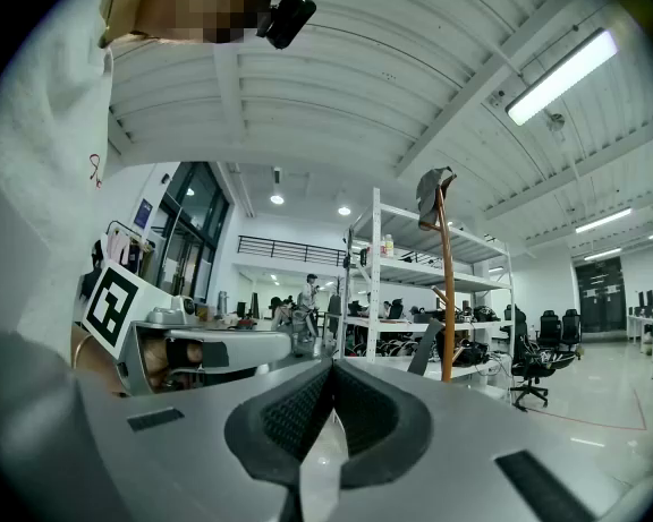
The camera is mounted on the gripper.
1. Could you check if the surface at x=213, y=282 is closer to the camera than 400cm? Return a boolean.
false
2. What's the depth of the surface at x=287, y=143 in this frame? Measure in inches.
67.7in
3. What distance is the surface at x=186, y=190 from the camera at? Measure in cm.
341.1cm
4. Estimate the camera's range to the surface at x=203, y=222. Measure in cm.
439.5cm
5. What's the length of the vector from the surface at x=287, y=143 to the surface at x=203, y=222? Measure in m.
4.145m
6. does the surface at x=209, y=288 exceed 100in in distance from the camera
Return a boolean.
true
